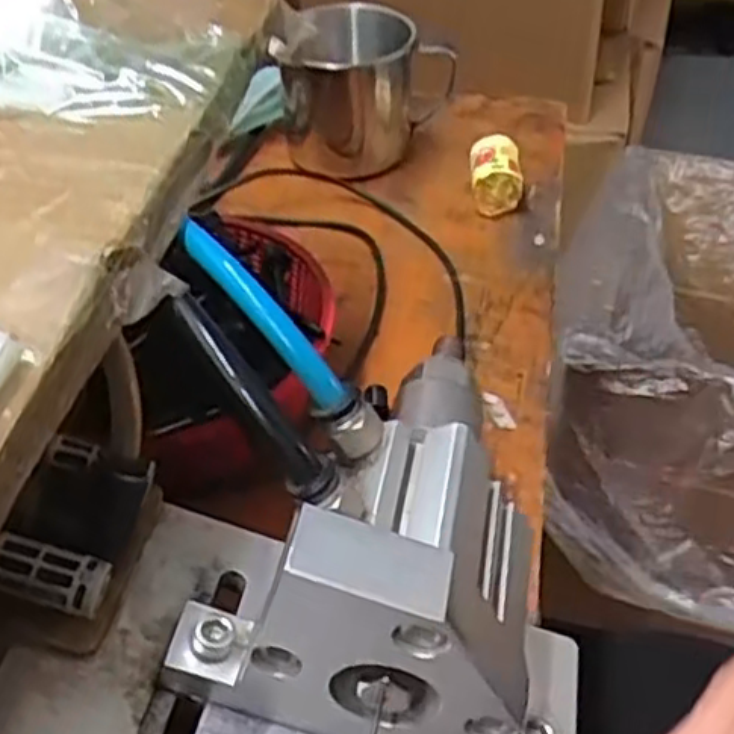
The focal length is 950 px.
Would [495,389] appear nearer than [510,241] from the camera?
Yes

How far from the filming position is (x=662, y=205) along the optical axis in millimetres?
1069

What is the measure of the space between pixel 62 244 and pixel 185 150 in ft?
0.177

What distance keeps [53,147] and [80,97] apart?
2.6 centimetres

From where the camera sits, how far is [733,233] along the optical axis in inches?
43.53

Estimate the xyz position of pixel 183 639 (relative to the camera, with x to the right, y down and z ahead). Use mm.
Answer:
(-48, 71, 244)

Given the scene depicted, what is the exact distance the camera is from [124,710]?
23.8 cm

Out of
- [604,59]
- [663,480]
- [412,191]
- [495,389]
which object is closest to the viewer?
[495,389]

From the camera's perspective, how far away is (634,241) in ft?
3.009

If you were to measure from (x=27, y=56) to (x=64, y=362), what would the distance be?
12.7cm

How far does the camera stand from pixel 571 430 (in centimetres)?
83.3

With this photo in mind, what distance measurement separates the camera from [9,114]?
0.895ft

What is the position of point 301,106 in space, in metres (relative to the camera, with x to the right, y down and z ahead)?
(-0.035, -0.139, 0.513)

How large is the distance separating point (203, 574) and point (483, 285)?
0.756 feet

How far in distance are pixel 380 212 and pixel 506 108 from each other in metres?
0.127

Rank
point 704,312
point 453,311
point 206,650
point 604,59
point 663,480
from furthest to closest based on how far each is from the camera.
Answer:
1. point 604,59
2. point 704,312
3. point 663,480
4. point 453,311
5. point 206,650

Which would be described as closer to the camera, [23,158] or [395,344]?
[23,158]

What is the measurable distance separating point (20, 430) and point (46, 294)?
0.037m

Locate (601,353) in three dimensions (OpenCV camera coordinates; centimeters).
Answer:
(20.6, -1.2, 83.2)

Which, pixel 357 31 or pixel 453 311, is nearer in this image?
pixel 453 311

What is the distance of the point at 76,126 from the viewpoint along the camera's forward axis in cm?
26.6

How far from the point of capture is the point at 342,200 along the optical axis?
501 mm

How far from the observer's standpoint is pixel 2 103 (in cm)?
27.8
